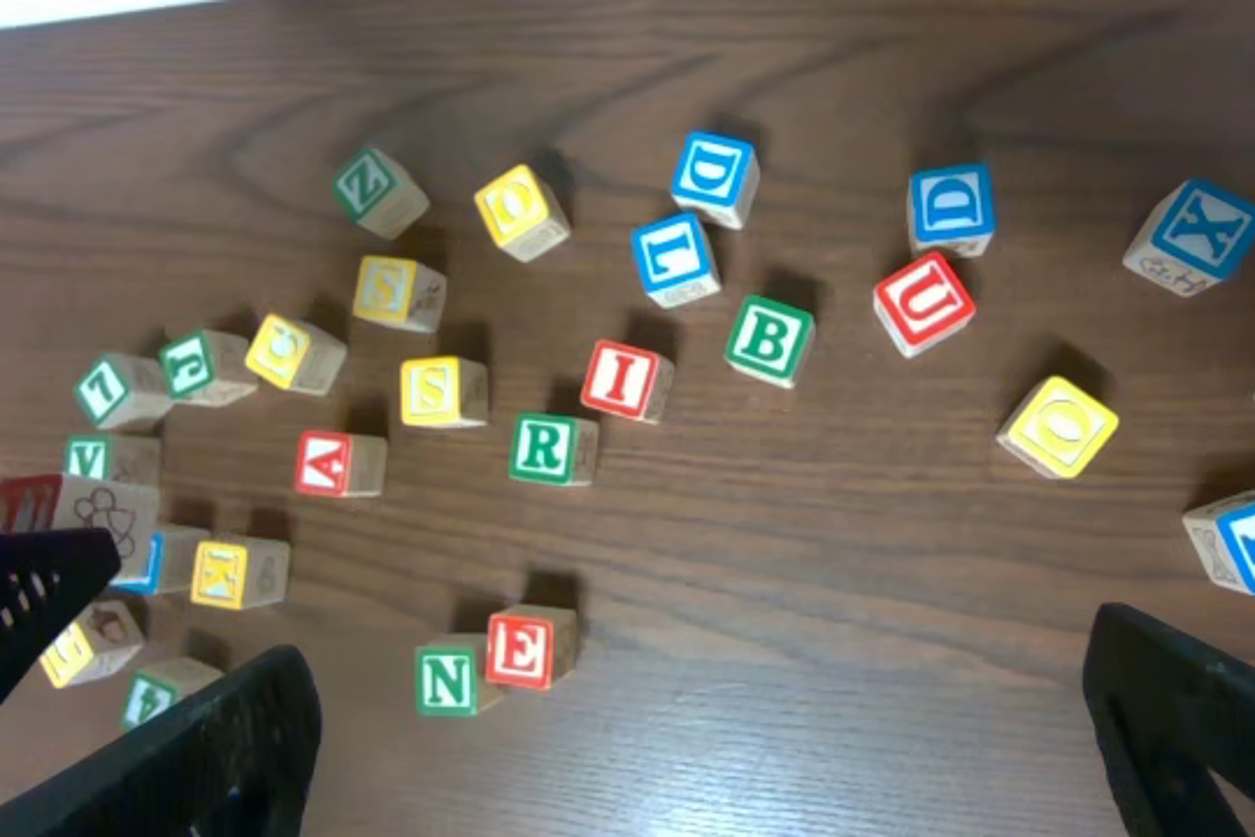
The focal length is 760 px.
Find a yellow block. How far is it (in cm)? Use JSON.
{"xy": [512, 198], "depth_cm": 35.1}
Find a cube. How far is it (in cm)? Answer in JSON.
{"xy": [1060, 428], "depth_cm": 28.8}
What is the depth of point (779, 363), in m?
0.315
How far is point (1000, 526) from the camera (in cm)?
31.8
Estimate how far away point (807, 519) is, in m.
0.337
